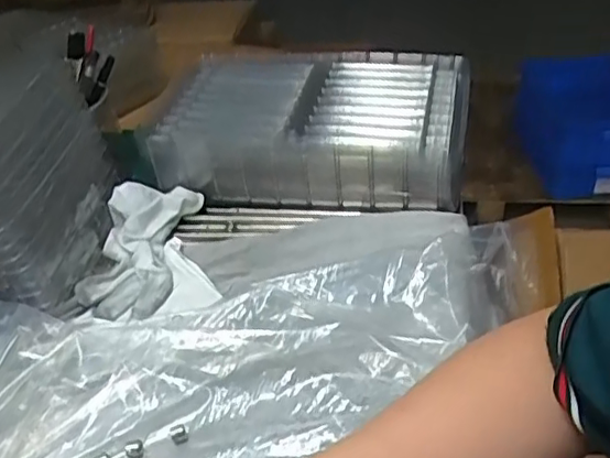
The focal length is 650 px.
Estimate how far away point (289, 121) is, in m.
0.602
